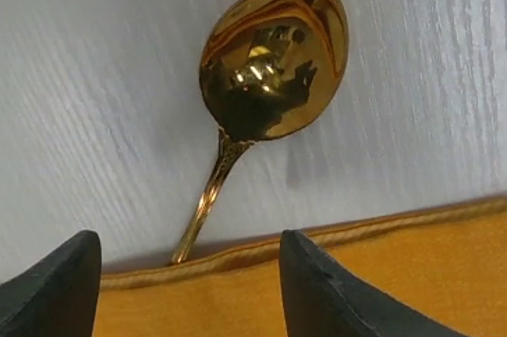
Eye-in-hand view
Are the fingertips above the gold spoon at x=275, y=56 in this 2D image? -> no
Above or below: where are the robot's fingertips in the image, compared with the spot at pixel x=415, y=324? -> above
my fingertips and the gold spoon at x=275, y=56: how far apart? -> 5.5 cm
